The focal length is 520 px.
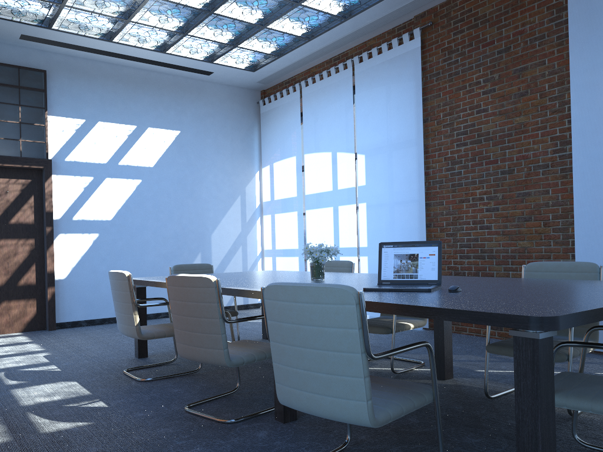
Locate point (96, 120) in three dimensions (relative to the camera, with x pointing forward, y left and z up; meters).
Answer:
(7.89, 3.10, 1.90)

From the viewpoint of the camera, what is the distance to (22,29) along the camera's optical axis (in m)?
6.76

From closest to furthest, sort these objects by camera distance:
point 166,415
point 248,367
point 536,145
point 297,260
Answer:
point 166,415
point 248,367
point 536,145
point 297,260

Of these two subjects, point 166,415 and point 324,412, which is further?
point 166,415

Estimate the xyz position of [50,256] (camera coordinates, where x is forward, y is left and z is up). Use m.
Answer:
(7.40, 3.55, -0.14)

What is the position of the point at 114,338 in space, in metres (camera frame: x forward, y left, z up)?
(6.54, 2.34, -1.15)

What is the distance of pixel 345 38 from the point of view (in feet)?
24.0

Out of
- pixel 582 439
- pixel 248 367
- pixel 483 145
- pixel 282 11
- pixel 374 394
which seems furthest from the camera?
pixel 282 11

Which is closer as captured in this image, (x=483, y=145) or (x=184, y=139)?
(x=483, y=145)

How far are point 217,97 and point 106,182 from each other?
251 cm

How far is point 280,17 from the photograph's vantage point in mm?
6617

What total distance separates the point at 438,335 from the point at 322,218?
13.8 feet

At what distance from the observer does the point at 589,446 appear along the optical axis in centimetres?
265

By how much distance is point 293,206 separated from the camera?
875 cm

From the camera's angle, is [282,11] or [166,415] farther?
[282,11]

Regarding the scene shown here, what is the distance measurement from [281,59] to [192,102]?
5.83ft

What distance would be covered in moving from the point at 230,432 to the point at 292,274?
7.58 ft

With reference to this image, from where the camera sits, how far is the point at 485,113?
5.87 meters

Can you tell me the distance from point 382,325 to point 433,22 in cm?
411

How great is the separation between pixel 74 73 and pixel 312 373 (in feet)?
23.7

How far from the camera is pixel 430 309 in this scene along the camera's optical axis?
7.04 feet

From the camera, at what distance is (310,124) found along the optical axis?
8.34 metres

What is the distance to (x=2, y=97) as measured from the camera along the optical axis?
7.11 m
